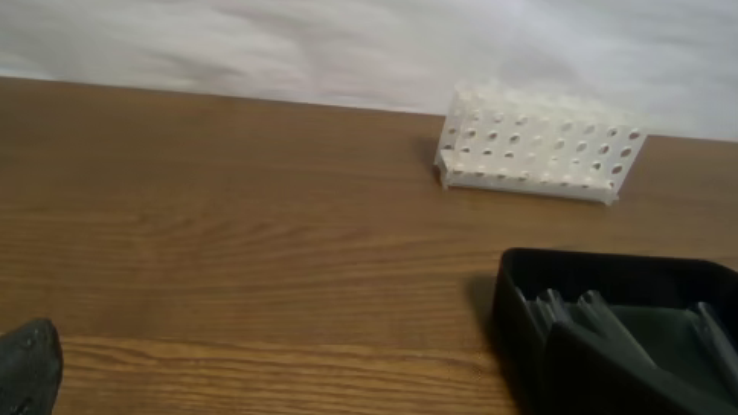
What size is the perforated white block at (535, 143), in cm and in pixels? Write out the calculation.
Physical span ≈ 18.8 cm
Edges: (442, 134), (636, 154)
Apparent span = √((636 - 442)² + (154 - 134)²) = 195 px
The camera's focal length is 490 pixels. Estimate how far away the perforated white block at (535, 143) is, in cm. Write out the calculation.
Depth = focal length · physical span / apparent span = 490 · 18.8 / 195 = 47.2 cm
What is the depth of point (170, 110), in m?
0.574
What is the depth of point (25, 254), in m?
0.349
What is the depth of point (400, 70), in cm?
61.9
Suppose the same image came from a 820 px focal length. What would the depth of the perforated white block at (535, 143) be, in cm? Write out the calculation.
Depth = focal length · physical span / apparent span = 820 · 18.8 / 195 = 79.1 cm
